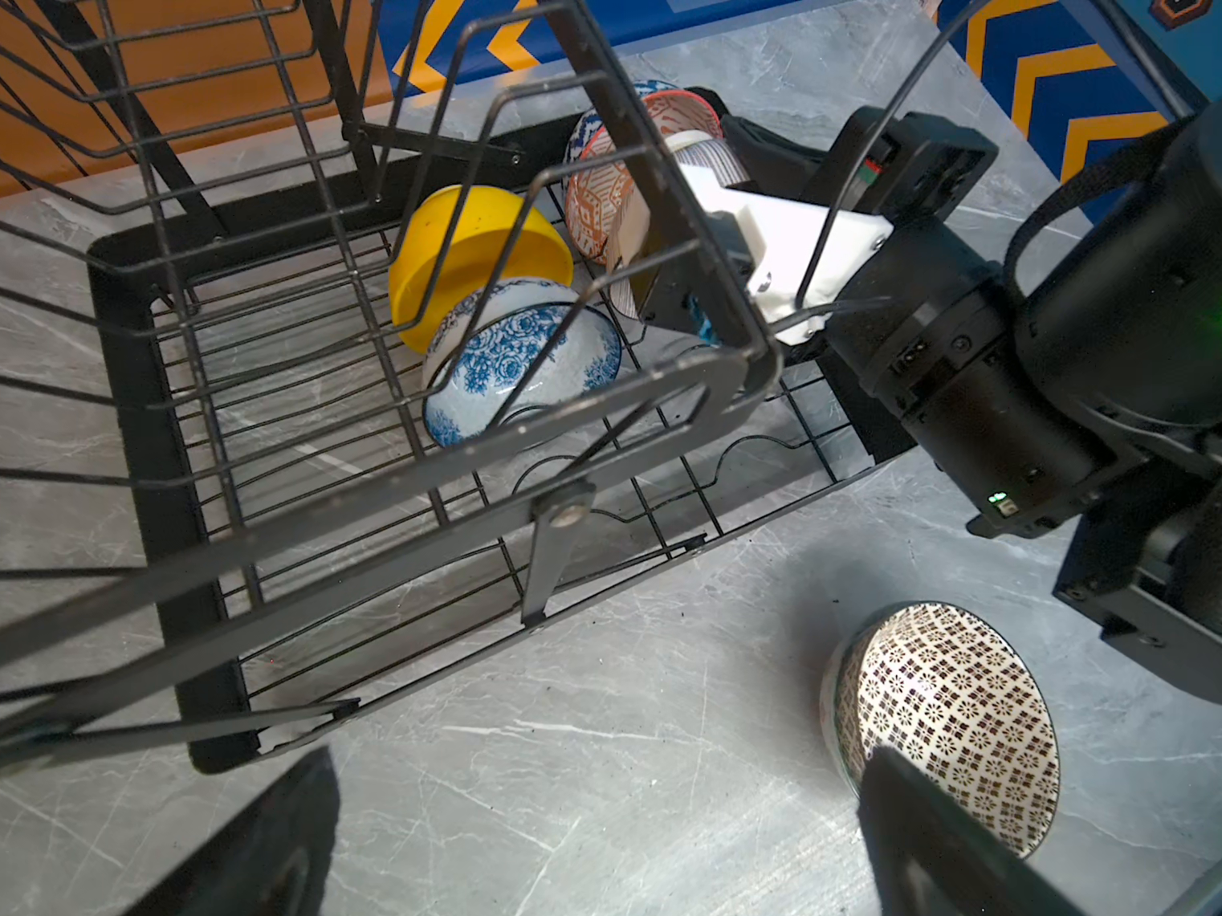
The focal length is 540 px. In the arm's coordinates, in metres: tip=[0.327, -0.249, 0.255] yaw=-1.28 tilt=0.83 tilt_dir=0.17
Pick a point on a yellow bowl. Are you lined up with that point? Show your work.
Yellow bowl: at (539, 258)
Where the gripper would land if lowered straight down: (547, 717)
Gap right in the image ≈ -0.015 m
Gap up in the image ≈ 0.230 m
Image right, in the arm's axes = (cos(yaw), sin(yaw)) = (cos(-1.28), sin(-1.28)) = (0.287, -0.958)
Image up, in the arm's axes = (-sin(yaw), cos(yaw)) = (0.958, 0.287)
Move = gap right × image right + gap up × image up = -0.015 × (0.287, -0.958) + 0.230 × (0.958, 0.287) = (0.216, 0.080) m
New position = tip + move = (0.327, -0.249) + (0.216, 0.080) = (0.543, -0.169) m
Distance to move = √(0.216² + 0.080²) = 0.230 m
Lined up (within 0.02 m)? 0.230 ≥ 0.02, so no
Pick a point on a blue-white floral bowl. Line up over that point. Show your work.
Blue-white floral bowl: at (582, 366)
Where the gripper would land if lowered straight down: (547, 717)
Gap right in the image ≈ 0.011 m
Gap up in the image ≈ 0.169 m
Image right, in the arm's axes = (cos(yaw), sin(yaw)) = (cos(-1.28), sin(-1.28)) = (0.287, -0.958)
Image up, in the arm's axes = (-sin(yaw), cos(yaw)) = (0.958, 0.287)
Move = gap right × image right + gap up × image up = 0.011 × (0.287, -0.958) + 0.169 × (0.958, 0.287) = (0.165, 0.038) m
New position = tip + move = (0.327, -0.249) + (0.165, 0.038) = (0.492, -0.211) m
Distance to move = √(0.165² + 0.038²) = 0.169 m
Lined up before moving (within 0.02 m)? 0.169 ≥ 0.02, so no
